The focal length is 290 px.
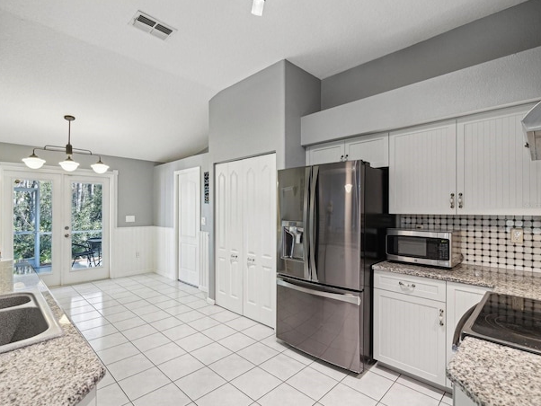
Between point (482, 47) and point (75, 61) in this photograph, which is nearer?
point (482, 47)

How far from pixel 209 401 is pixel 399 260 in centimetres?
188

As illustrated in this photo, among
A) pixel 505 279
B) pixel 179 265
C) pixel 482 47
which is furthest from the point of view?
pixel 179 265

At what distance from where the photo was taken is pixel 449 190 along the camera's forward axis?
236 centimetres

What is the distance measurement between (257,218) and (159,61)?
6.83ft

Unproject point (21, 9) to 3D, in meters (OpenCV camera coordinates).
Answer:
(-2.10, -1.63, 2.42)

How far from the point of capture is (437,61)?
9.08 ft

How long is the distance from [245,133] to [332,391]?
9.11ft

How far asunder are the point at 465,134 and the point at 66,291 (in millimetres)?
5932

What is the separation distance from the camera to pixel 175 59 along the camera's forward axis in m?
3.16

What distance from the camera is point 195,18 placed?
2.48 metres

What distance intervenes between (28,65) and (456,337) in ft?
14.5

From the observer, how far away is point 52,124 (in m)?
4.29

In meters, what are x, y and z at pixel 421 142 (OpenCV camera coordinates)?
(1.31, -0.52, 2.49)

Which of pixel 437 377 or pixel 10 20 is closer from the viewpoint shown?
pixel 437 377

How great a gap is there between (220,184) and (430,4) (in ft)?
9.49

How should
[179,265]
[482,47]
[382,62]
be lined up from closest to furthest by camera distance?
[482,47] < [382,62] < [179,265]

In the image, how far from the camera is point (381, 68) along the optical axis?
10.3ft

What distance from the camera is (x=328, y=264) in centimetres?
250

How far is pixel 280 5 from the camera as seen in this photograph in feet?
7.67

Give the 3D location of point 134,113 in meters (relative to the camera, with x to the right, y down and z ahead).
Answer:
(-2.03, -1.33, 4.28)

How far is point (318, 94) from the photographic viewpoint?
3.58m

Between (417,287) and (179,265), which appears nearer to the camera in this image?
(417,287)
